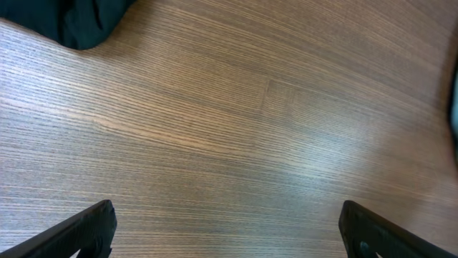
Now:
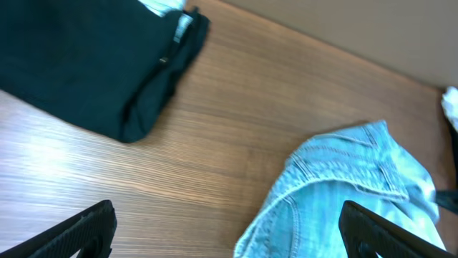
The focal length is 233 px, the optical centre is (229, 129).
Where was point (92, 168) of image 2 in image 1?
[21, 87]
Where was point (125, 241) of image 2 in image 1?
[84, 196]
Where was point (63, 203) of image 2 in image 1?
out of view
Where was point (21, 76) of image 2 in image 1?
out of view
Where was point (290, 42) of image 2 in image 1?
out of view
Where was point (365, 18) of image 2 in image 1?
out of view
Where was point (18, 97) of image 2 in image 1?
out of view
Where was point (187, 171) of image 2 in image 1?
[176, 103]
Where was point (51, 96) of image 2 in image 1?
out of view
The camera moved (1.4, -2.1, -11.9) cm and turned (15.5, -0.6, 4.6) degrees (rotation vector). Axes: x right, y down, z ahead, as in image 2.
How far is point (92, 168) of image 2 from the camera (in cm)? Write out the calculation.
In image 1: (21, 87)
Lens distortion: small
Corrected for the turn = (21, 87) rotated by (-15.5, 0.6, -4.6) degrees = (26, 167)
Parallax in x = 26 - 92 = -66 px
Pixels from centre = 26 - 229 = -203 px
Depth = (focal length * move right - pixels from centre * move ahead) / parallax = (233 * 1.4 - (-203) * (-11.9)) / (-66) = (326.2 - 2415.7) / (-66) = -2089.5 / (-66) = 31.7 cm
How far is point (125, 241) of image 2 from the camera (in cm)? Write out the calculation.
In image 1: (84, 196)
Lens distortion: small
Corrected for the turn = (84, 196) rotated by (-15.5, 0.6, -4.6) degrees = (77, 285)
Parallax in x = 77 - 125 = -48 px
Pixels from centre = 77 - 229 = -152 px
Depth = (focal length * move right - pixels from centre * move ahead) / parallax = (233 * 1.4 - (-152) * (-11.9)) / (-48) = (326.2 - 1808.8) / (-48) = -1482.6 / (-48) = 30.9 cm
